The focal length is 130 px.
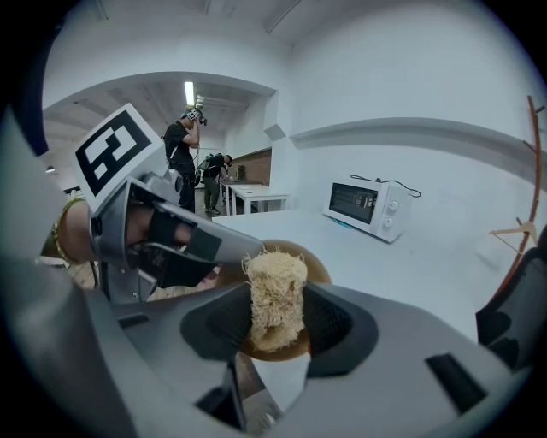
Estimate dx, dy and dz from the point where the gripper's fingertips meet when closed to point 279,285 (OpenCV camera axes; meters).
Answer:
(0.010, -0.002, -0.016)

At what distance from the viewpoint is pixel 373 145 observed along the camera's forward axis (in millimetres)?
812

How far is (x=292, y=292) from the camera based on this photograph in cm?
9.4

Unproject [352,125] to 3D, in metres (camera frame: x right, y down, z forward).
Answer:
(0.636, -0.765, 0.849)

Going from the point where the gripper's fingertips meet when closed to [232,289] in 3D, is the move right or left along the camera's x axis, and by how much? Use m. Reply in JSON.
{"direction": "left", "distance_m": 0.026}

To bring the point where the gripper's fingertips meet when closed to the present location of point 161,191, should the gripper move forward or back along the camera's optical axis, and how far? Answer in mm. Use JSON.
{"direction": "back", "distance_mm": 18}

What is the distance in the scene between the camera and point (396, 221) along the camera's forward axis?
0.42 m

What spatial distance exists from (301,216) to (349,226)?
0.27 m

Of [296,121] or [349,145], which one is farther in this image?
[296,121]

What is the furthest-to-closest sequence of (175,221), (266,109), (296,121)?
(266,109), (296,121), (175,221)

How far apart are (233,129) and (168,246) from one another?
489.7 centimetres

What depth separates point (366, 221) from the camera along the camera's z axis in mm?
545

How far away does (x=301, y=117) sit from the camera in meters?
1.26

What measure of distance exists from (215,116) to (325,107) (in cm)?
467.9

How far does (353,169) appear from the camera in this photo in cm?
100.9

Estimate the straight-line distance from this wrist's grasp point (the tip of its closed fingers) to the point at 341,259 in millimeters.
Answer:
354

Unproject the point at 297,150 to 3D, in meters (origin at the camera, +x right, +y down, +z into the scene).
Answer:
(0.287, -0.891, 1.592)

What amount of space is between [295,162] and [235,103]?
2686 mm

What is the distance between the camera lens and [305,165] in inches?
59.82

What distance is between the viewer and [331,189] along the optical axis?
0.71 meters

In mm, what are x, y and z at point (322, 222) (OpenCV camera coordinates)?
(254, 32, 681)

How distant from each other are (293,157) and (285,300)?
1.75 metres

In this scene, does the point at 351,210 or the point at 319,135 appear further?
the point at 319,135

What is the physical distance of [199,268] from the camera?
0.11 metres

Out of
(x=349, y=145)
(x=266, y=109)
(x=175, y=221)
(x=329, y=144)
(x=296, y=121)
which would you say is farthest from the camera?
(x=266, y=109)

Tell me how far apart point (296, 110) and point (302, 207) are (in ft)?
4.04
